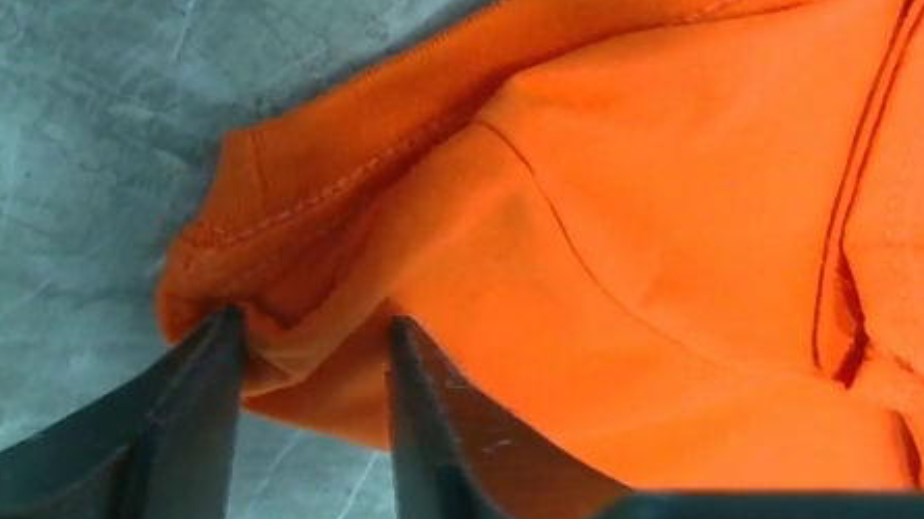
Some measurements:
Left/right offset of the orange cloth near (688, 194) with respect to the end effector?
right by 7.7 cm

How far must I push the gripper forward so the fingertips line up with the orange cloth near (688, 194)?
~3.4 cm

